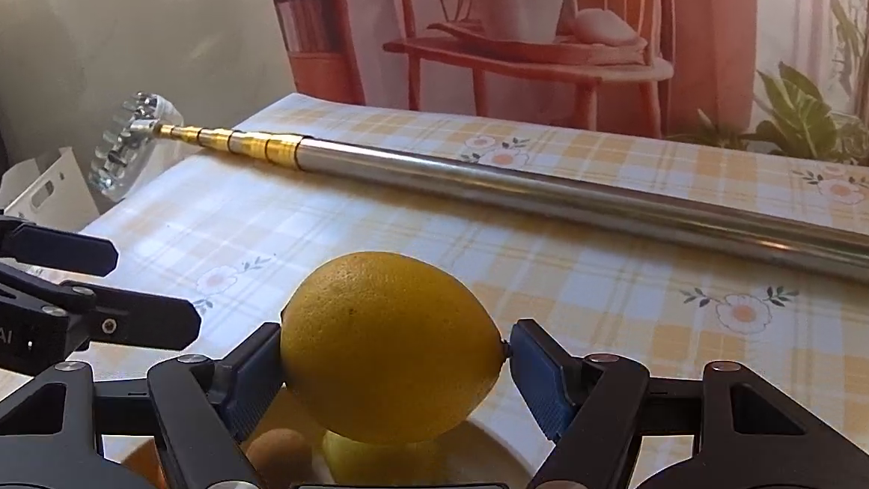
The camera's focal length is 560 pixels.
* **true width of the lemon at (388, 347):** 1.9 inches
* **depth to the lemon at (388, 347):** 4.6 inches
